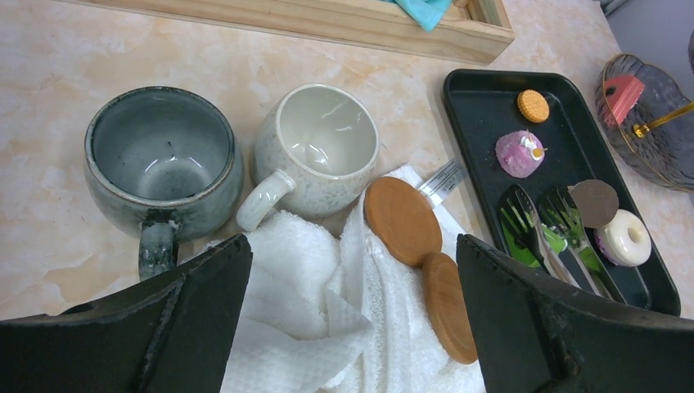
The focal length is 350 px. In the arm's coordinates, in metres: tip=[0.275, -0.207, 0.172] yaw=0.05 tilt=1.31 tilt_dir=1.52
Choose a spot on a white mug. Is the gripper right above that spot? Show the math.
White mug: pixel (317, 142)
Where the gripper would land: (301, 283)
Offset right in the image: about 0.013 m
Offset up in the image: about 0.133 m
Image right, in the arm's axes = (cos(yaw), sin(yaw)) = (cos(0.05), sin(0.05)) = (0.999, 0.050)
Image up, in the arm's axes = (-sin(yaw), cos(yaw)) = (-0.050, 0.999)
Move = offset right * image right + offset up * image up = 0.013 * (0.999, 0.050) + 0.133 * (-0.050, 0.999) = (0.006, 0.134) m
Goal = tip + move = (0.275, -0.207) + (0.006, 0.134) = (0.281, -0.073) m
Distance to move = sqrt(0.006^2 + 0.134^2) = 0.134 m
Lined up (within 0.02 m)? 0.134 >= 0.02, so no
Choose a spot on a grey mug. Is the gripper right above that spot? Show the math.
Grey mug: pixel (162, 149)
Where the gripper would land: (301, 283)
Offset right in the image: about -0.110 m
Offset up in the image: about 0.103 m
Image right, in the arm's axes = (cos(yaw), sin(yaw)) = (cos(0.05), sin(0.05)) = (0.999, 0.050)
Image up, in the arm's axes = (-sin(yaw), cos(yaw)) = (-0.050, 0.999)
Move = offset right * image right + offset up * image up = -0.110 * (0.999, 0.050) + 0.103 * (-0.050, 0.999) = (-0.115, 0.097) m
Goal = tip + move = (0.275, -0.207) + (-0.115, 0.097) = (0.160, -0.110) m
Distance to move = sqrt((-0.115)^2 + 0.097^2) = 0.150 m
Lined up (within 0.02 m)? 0.150 >= 0.02, so no
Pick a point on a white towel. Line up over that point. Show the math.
White towel: pixel (335, 327)
Where the gripper would land: (301, 283)
Offset right in the image: about 0.019 m
Offset up in the image: about -0.027 m
Image right, in the arm's axes = (cos(yaw), sin(yaw)) = (cos(0.05), sin(0.05)) = (0.999, 0.050)
Image up, in the arm's axes = (-sin(yaw), cos(yaw)) = (-0.050, 0.999)
Move = offset right * image right + offset up * image up = 0.019 * (0.999, 0.050) + (-0.027) * (-0.050, 0.999) = (0.020, -0.026) m
Goal = tip + move = (0.275, -0.207) + (0.020, -0.026) = (0.295, -0.233) m
Distance to move = sqrt(0.020^2 + (-0.026)^2) = 0.033 m
Lined up before the move (within 0.02 m)? 0.033 >= 0.02, so no
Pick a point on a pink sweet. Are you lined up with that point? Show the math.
Pink sweet: pixel (516, 145)
Where the gripper would land: (301, 283)
Offset right in the image: about 0.245 m
Offset up in the image: about 0.177 m
Image right, in the arm's axes = (cos(yaw), sin(yaw)) = (cos(0.05), sin(0.05)) = (0.999, 0.050)
Image up, in the arm's axes = (-sin(yaw), cos(yaw)) = (-0.050, 0.999)
Move = offset right * image right + offset up * image up = 0.245 * (0.999, 0.050) + 0.177 * (-0.050, 0.999) = (0.236, 0.189) m
Goal = tip + move = (0.275, -0.207) + (0.236, 0.189) = (0.511, -0.018) m
Distance to move = sqrt(0.236^2 + 0.189^2) = 0.302 m
Lined up (within 0.02 m)? 0.302 >= 0.02, so no
